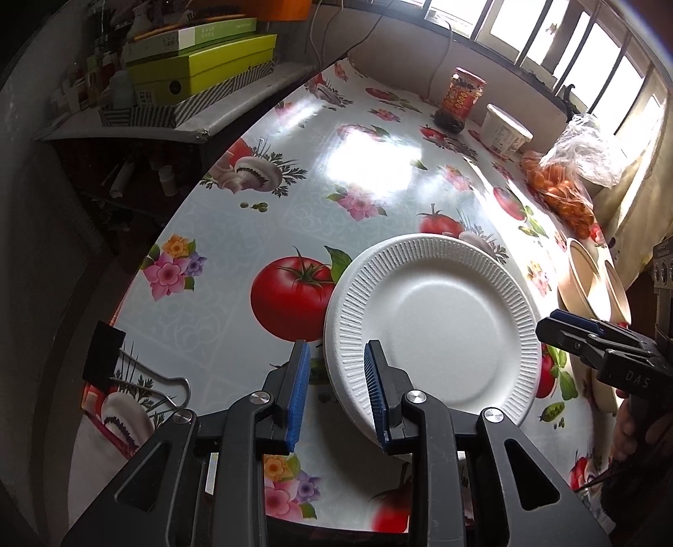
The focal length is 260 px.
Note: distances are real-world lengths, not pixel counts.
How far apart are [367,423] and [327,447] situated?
0.108 feet

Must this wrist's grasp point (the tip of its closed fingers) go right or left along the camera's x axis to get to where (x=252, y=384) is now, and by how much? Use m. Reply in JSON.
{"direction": "left", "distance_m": 0.052}

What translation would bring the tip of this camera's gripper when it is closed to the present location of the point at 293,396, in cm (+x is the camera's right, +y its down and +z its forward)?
(-1.4, 0.4, -4.9)

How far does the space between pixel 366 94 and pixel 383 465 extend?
0.579 meters

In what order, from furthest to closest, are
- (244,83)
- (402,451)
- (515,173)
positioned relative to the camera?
(515,173)
(244,83)
(402,451)

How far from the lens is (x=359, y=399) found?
140 millimetres

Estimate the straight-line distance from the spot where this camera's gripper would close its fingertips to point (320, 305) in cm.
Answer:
5.8

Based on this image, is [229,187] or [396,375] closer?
[396,375]

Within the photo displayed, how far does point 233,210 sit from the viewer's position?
21.1 centimetres

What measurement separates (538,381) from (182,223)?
320mm

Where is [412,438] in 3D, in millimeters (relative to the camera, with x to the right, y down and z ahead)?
(23, 46, 64)

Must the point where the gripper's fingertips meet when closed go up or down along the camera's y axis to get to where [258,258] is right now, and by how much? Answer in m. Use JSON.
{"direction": "up", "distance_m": 0.053}

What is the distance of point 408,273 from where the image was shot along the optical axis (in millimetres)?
196

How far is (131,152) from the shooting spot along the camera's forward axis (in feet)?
1.704

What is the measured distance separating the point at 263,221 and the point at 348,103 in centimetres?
31.9

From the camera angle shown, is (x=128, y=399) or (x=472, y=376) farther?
(x=472, y=376)

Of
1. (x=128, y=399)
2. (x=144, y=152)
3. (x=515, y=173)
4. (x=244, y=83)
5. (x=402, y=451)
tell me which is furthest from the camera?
(x=144, y=152)

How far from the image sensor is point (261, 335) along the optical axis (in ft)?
0.542

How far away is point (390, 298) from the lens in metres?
0.185

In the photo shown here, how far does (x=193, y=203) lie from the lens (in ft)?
0.653

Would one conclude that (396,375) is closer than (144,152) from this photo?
Yes

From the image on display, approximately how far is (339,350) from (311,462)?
0.247 ft

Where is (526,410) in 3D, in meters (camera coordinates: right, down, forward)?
(0.141, 0.094, 0.134)

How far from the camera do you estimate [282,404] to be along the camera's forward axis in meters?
0.075

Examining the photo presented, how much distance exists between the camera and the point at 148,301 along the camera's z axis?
0.157m

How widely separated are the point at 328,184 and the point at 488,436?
0.247 m

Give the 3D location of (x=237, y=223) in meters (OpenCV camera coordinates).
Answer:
(-0.083, -0.050, 0.206)
